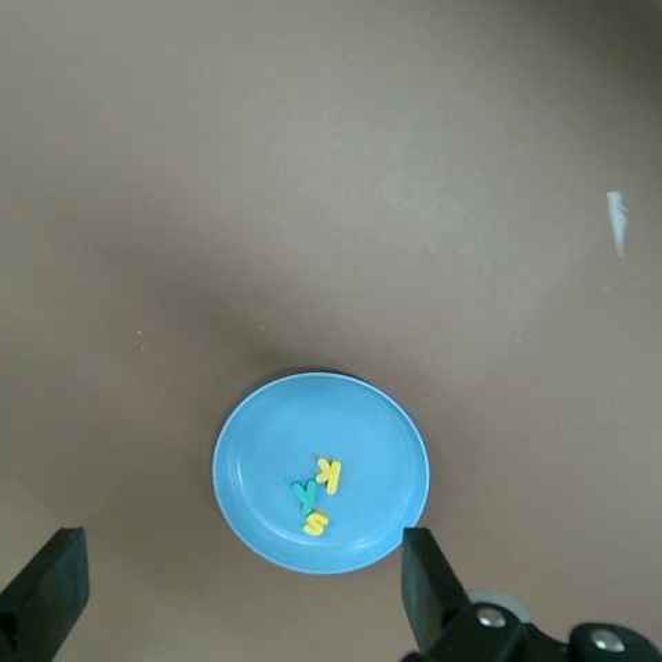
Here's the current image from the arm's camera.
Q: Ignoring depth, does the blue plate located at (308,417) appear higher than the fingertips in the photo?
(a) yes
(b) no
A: (a)
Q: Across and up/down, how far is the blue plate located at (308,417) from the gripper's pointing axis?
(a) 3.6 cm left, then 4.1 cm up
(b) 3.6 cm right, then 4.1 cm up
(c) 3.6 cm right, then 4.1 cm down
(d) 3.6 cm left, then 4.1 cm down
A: (c)
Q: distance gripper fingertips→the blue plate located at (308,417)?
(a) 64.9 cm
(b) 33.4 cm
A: (b)
